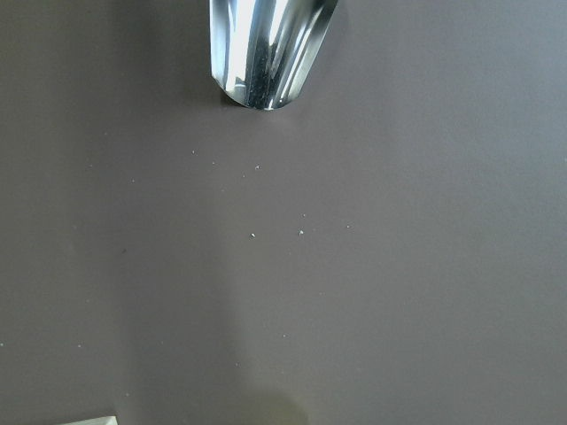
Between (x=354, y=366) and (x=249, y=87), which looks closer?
(x=249, y=87)

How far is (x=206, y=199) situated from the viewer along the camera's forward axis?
0.333m

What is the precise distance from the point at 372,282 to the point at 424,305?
4.7 cm

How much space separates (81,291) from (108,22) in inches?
8.60

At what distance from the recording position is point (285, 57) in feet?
1.011

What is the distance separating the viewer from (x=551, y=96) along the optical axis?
0.327 metres

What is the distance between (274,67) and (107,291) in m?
0.225

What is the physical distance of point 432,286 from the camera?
33.6cm

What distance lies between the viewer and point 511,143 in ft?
1.079

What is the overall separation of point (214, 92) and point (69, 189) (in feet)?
0.466

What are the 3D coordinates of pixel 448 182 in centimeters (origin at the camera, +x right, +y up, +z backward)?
(13.3, 2.3, -33.1)

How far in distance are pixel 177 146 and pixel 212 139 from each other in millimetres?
28

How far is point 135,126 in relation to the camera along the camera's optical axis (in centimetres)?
32.9

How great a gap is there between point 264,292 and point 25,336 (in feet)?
0.666

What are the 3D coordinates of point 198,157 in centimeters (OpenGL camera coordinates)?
(-6.9, 4.4, -33.1)

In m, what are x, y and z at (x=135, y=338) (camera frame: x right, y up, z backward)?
(-0.124, -0.106, -0.339)

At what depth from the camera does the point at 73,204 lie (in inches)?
13.12

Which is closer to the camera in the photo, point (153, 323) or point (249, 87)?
point (249, 87)

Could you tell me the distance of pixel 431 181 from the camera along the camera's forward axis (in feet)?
1.086

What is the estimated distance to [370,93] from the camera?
0.327 metres
